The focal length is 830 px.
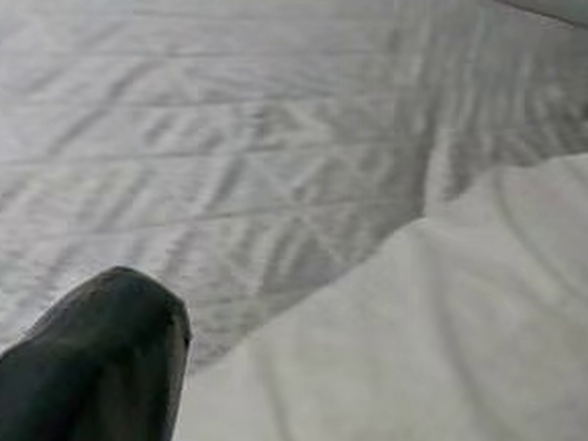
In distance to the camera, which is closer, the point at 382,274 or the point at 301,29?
the point at 382,274

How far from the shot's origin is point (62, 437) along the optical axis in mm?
67

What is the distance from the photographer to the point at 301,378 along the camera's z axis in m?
0.41

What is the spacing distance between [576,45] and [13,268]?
0.93 meters

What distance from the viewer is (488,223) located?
0.54m

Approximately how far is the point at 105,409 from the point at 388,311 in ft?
1.28

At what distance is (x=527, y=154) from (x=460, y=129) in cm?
8.3

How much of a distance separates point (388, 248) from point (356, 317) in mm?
105

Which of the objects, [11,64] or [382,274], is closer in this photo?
[382,274]

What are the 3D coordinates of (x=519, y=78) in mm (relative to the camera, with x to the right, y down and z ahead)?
(306, -192, 1113)

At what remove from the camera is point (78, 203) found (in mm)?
714

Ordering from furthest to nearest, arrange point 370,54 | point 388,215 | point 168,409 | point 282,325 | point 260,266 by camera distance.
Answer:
point 370,54
point 388,215
point 260,266
point 282,325
point 168,409

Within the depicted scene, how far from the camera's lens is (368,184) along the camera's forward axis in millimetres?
833

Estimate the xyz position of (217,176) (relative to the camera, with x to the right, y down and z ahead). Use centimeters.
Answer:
(-6.8, -3.9, 78.7)

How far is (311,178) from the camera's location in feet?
2.68

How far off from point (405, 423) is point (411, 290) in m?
0.11

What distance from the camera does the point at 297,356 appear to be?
17.02 inches

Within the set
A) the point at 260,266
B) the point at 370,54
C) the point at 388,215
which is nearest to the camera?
the point at 260,266

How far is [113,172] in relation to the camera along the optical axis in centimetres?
75.9

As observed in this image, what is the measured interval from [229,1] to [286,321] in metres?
0.72

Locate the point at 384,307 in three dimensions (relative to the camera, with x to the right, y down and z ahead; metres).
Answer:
(0.052, 0.049, 0.462)

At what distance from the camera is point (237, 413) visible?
39.7 cm

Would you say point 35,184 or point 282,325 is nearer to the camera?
point 282,325
